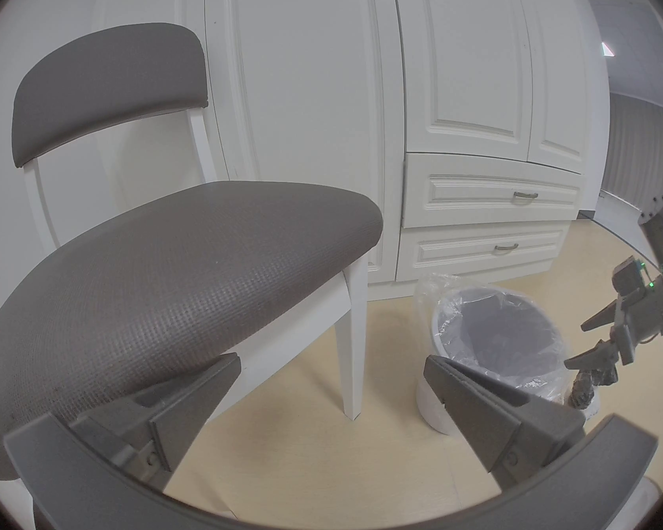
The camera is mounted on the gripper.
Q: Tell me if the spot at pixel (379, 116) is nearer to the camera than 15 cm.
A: No.
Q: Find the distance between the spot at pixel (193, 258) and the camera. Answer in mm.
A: 83 mm.
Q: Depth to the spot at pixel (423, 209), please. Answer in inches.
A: 18 in.
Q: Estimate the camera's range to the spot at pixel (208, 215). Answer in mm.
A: 134 mm.
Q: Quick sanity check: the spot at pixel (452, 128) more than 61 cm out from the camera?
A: No.
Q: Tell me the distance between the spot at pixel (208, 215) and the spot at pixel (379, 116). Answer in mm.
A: 400 mm.
